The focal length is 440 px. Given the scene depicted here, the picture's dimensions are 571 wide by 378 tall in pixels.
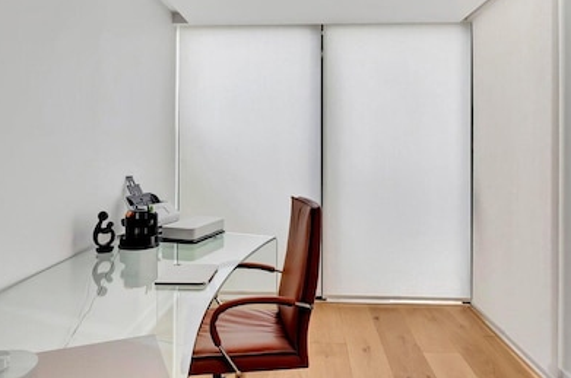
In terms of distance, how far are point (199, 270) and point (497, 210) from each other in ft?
7.85

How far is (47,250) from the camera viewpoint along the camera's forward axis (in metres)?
1.95

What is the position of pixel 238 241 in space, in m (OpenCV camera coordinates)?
(-0.28, 0.31, 2.68)

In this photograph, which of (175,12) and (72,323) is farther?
(175,12)

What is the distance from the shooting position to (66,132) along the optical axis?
2.06 m

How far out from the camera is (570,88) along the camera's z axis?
2.32 m

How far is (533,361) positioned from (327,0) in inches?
107

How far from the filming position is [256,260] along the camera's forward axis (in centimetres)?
272

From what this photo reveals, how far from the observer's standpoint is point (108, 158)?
252 cm

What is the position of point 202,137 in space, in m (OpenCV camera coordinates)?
(-0.74, -0.46, 3.90)

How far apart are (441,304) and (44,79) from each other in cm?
347

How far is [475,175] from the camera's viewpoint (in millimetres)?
3735

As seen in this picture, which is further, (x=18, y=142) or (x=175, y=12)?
(x=175, y=12)

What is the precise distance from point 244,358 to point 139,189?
1.41 m

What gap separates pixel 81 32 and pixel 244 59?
185cm

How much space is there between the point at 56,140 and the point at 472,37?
332cm

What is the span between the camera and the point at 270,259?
2.78 metres

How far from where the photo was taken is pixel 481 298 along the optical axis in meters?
3.68

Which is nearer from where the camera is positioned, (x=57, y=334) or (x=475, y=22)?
(x=57, y=334)

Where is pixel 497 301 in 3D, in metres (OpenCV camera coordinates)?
(1.57, 0.82, 3.37)

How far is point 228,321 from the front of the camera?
222 cm

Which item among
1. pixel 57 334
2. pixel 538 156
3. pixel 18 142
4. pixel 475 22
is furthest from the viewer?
pixel 475 22

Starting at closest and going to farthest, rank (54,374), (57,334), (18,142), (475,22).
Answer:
(54,374) < (57,334) < (18,142) < (475,22)
